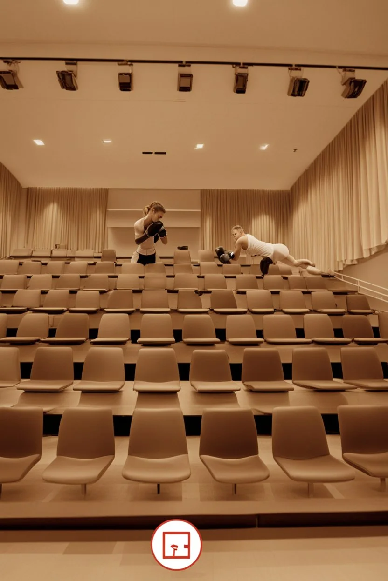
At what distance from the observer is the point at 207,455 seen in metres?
2.26

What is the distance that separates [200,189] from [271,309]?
18.7 feet

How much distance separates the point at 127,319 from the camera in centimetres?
368

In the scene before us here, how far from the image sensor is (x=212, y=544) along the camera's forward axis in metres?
1.64

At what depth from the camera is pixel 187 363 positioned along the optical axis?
133 inches

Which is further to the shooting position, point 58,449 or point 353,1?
point 353,1

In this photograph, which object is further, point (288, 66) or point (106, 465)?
point (288, 66)

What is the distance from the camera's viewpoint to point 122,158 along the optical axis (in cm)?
727

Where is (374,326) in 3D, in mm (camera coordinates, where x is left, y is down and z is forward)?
(-2033, 402, 4117)

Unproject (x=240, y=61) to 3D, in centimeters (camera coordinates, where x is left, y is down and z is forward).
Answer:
(-57, -282, 449)

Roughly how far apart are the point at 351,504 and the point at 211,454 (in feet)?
2.66

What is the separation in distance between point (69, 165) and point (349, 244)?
5.67 metres

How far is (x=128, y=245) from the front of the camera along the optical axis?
30.1 feet

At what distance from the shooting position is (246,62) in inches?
177

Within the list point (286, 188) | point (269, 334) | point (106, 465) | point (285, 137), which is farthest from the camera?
point (286, 188)

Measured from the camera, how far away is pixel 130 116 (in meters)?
5.71

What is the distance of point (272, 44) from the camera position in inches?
171

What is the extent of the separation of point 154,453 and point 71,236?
745cm

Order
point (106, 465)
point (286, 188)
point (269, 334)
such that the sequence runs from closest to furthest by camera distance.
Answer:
point (106, 465)
point (269, 334)
point (286, 188)

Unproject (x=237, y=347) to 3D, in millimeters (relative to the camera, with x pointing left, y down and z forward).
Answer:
(-421, 553, 3564)

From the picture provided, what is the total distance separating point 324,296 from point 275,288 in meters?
0.68

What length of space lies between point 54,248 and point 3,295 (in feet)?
13.1

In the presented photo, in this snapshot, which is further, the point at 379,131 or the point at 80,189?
the point at 80,189
